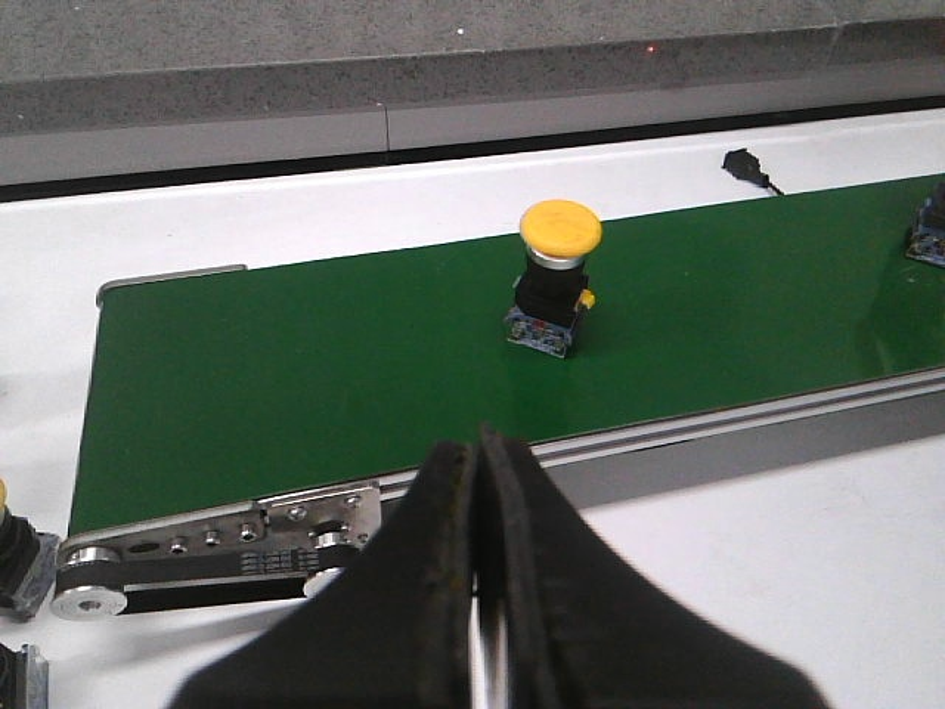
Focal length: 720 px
> How far should the jaws open to grab the yellow button at [558, 228]?
36 millimeters
